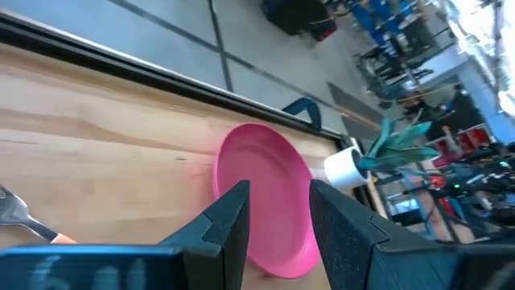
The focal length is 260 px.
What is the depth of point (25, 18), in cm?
27.2
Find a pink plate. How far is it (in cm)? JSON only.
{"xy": [258, 158], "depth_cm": 46.7}
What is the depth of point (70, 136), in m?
0.265
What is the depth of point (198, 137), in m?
0.391
